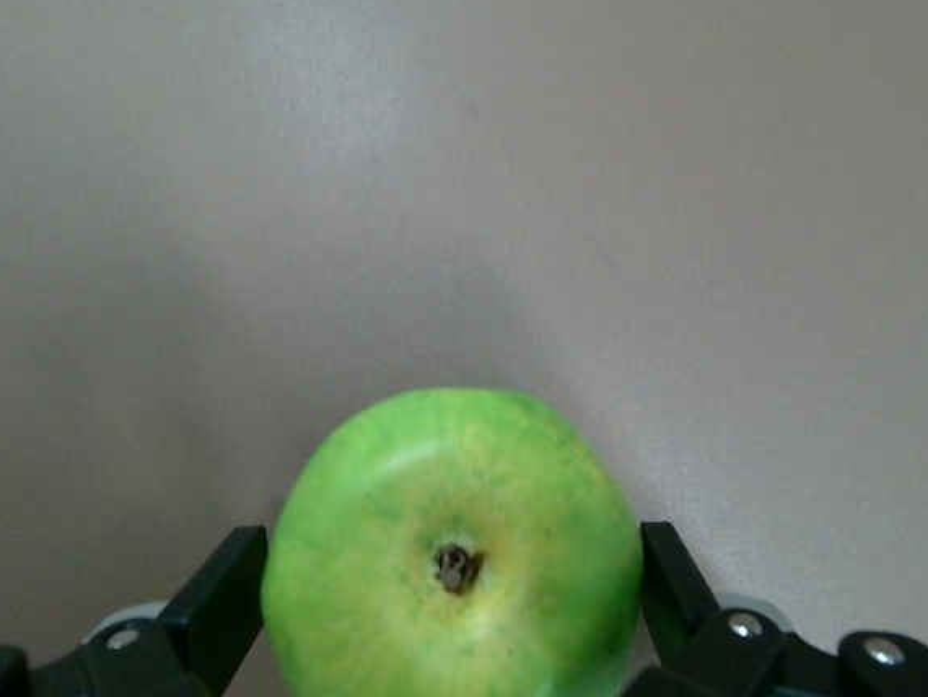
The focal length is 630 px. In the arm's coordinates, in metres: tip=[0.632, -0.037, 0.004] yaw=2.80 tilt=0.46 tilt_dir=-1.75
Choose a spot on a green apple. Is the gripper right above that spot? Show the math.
Green apple: pixel (459, 543)
Going straight down, the gripper lands at: (453, 538)
Offset right in the image ≈ 0.008 m
Offset up in the image ≈ 0.000 m
Image right, in the arm's axes = (cos(yaw), sin(yaw)) = (cos(2.80), sin(2.80)) = (-0.942, 0.335)
Image up, in the arm's axes = (-sin(yaw), cos(yaw)) = (-0.335, -0.942)
Move = offset right × image right + offset up × image up = 0.008 × (-0.942, 0.335) + 0.000 × (-0.335, -0.942) = (-0.008, 0.003) m
Goal = tip + move = (0.632, -0.037) + (-0.008, 0.003) = (0.624, -0.034) m
Length of the move = √((-0.008)² + 0.003²) = 0.009 m
Lined up (within 0.02 m)? 0.009 < 0.02, so yes
